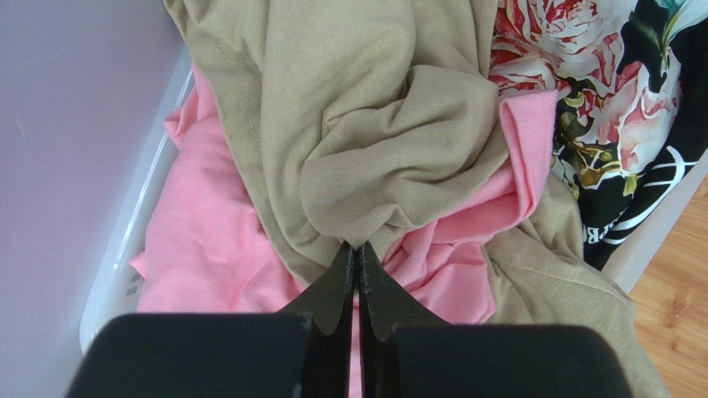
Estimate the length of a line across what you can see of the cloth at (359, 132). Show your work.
Real span ≈ 12.3 cm
Edge pixels: (228, 142), (496, 122)
Span in pixels = √((496 - 228)² + (142 - 122)²) = 269 px
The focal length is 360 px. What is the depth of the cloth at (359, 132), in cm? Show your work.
Depth = focal length × real span / span in pixels = 360 × 12.3 / 269 = 16.5 cm
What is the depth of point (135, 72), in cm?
15.9
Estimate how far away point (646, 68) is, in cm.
13.8
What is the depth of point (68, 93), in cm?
13.4
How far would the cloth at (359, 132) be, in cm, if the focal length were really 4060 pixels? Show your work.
Depth = focal length × real span / span in pixels = 4060 × 12.3 / 269 = 185.6 cm
